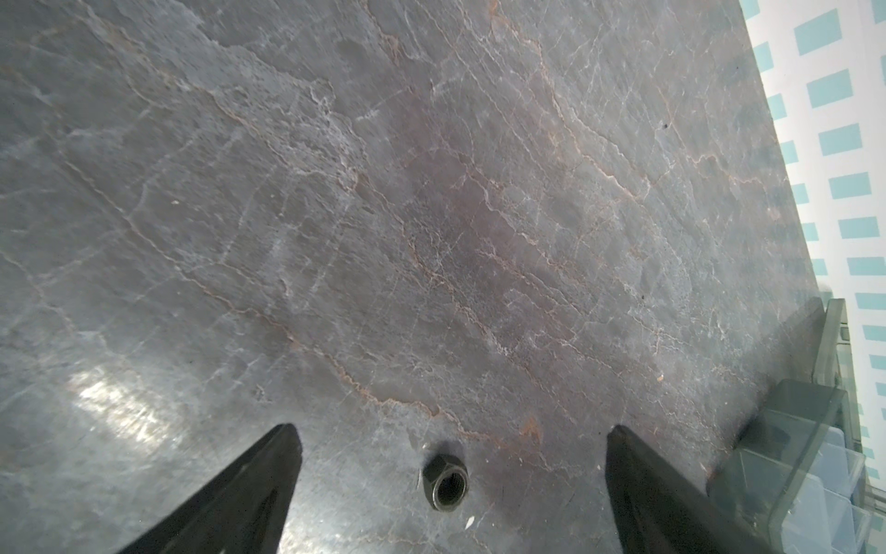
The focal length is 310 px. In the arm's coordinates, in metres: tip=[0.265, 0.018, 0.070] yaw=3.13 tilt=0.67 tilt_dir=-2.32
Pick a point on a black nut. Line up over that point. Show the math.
Black nut: at (444, 474)
Going straight down, the gripper lands at: (383, 381)
Offset right in the picture: about 0.027 m
Offset up in the picture: about -0.043 m
Picture right, in the arm's axes = (cos(yaw), sin(yaw)) = (cos(3.13), sin(3.13)) = (-1.000, 0.012)
Picture up, in the arm's axes = (-sin(yaw), cos(yaw)) = (-0.012, -1.000)
Move = offset right * picture right + offset up * picture up = 0.027 * (-1.000, 0.012) + (-0.043) * (-0.012, -1.000) = (-0.026, 0.043) m
Target = tip + move = (0.265, 0.018) + (-0.026, 0.043) = (0.239, 0.061) m
Length of the move = sqrt((-0.026)^2 + 0.043^2) = 0.050 m
Lined up before the move (within 0.02 m)? 0.050 >= 0.02, so no
